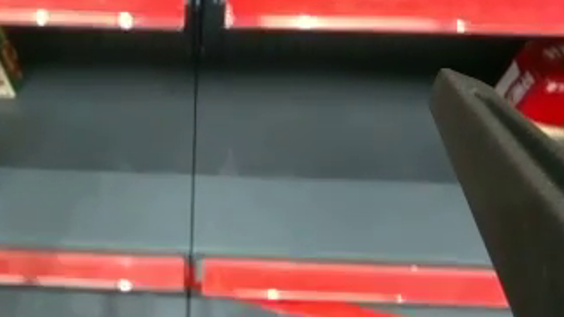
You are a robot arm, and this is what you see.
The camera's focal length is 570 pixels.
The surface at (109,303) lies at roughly 94.0 cm from the camera.
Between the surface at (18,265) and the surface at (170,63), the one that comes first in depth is the surface at (18,265).
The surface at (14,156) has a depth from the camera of 63.7 cm.
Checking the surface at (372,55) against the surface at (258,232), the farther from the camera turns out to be the surface at (372,55).
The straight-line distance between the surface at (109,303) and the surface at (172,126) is 40.3 cm.
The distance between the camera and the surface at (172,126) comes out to 69.3 cm.
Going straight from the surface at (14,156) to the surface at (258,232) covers 29.7 cm.
